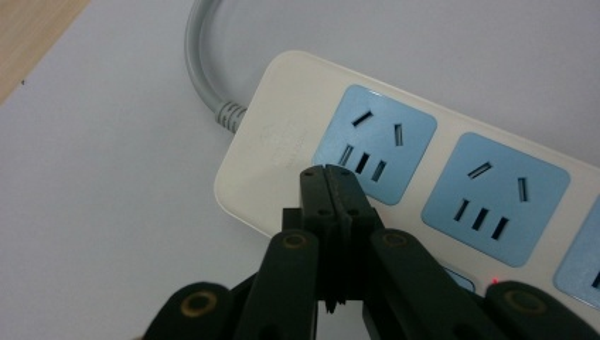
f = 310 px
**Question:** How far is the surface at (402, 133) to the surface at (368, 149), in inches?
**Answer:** Best guess: 0.5 inches.

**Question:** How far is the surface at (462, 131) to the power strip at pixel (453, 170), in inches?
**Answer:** Best guess: 0.5 inches.

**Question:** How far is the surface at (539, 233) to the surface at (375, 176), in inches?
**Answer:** Best guess: 2.1 inches.

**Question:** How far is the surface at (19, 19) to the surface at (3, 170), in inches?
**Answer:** Best guess: 4.8 inches.

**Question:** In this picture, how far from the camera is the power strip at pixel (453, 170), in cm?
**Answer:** Roughly 10.1 centimeters from the viewpoint.

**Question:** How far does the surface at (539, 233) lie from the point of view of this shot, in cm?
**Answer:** It's about 9.5 centimeters away.

